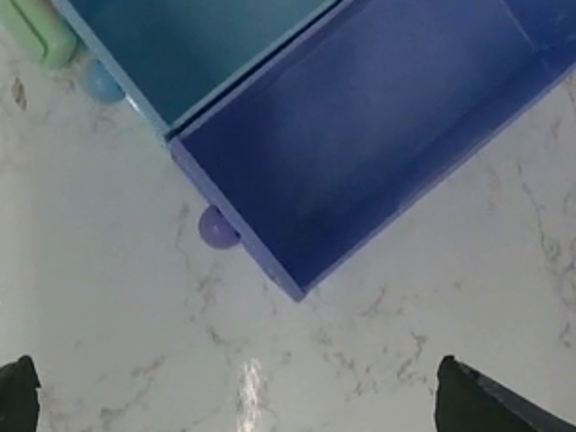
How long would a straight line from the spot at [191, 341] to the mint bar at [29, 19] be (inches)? 6.2 in
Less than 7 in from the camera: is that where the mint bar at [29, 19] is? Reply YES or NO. NO
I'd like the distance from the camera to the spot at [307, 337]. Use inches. 13.6 in
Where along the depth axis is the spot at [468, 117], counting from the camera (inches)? 13.4 in
